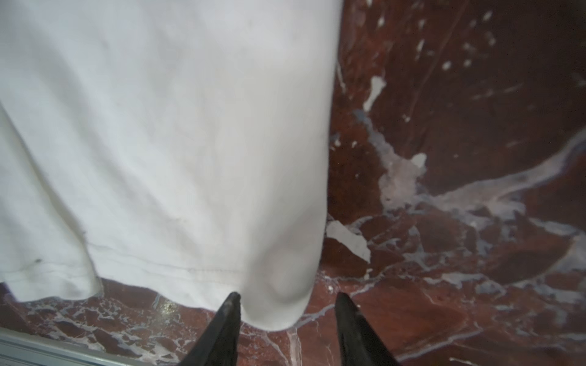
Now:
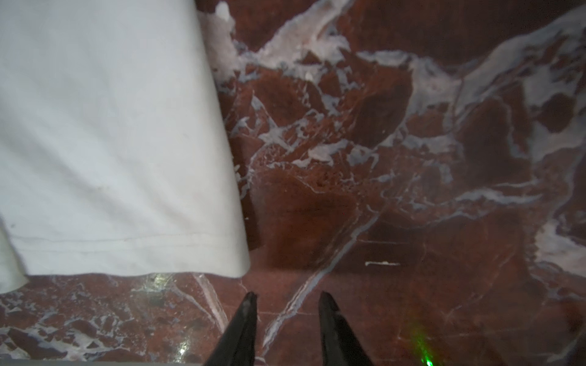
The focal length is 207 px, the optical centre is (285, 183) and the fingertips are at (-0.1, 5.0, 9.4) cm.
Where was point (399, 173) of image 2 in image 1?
[518, 307]
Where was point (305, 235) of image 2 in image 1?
[406, 328]
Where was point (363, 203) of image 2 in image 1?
[472, 320]
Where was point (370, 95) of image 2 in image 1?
[524, 249]
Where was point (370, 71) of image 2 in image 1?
[533, 233]
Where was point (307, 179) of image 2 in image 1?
[430, 292]
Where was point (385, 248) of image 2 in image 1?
[474, 353]
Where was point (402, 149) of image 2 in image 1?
[530, 292]
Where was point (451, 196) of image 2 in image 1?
[556, 333]
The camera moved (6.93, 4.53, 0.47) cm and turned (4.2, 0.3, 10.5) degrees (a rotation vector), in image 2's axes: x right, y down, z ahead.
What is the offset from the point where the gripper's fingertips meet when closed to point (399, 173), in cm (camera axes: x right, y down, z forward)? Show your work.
In image 1: (518, 307)
Lens distortion: small
Corrected for the turn = (518, 307) rotated by (-4.2, -0.3, -10.5) degrees = (546, 281)
Parallax in x = 546 - 399 = 147 px
Pixels from centre = 546 - 285 = 261 px
Depth = (focal length * move right - pixels from centre * move ahead) / parallax = (207 * 6.93 - 261 * 0.47) / 147 = (1434.51 - 122.67) / 147 = 1311.84 / 147 = 8.9 cm
Right of the camera = (x - centre x) * depth / focal length = (399 - 285) * 8.9 / 207 = 4.9 cm
Down from the camera = (y - centre y) * depth / focal length = (173 - 183) * 8.9 / 207 = -0.4 cm
From the fingertips = (right, down, depth) - fingertips = (4.9, -0.4, 8.9) - (-0.1, 5.0, 9.4) = (5.0, -5.4, -0.5) cm
Between the fingers? no
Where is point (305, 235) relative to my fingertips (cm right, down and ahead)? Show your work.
In image 1: (406, 328)
Lens distortion: small
Corrected for the turn = (406, 328) rotated by (-4.2, -0.3, -10.5) degrees = (438, 325)
Parallax in x = 438 - 305 = 133 px
Pixels from centre = 438 - 285 = 153 px
Depth = (focal length * move right - pixels from centre * move ahead) / parallax = (207 * 6.93 - 153 * 0.47) / 133 = (1434.51 - 71.91) / 133 = 1362.6 / 133 = 10.2 cm
Right of the camera ≈ 1.0 cm
Down from the camera ≈ 2.4 cm
From the fingertips = (right, down, depth) - fingertips = (1.0, 2.4, 10.2) - (-0.1, 5.0, 9.4) = (1.1, -2.6, 0.8) cm
Between the fingers? no
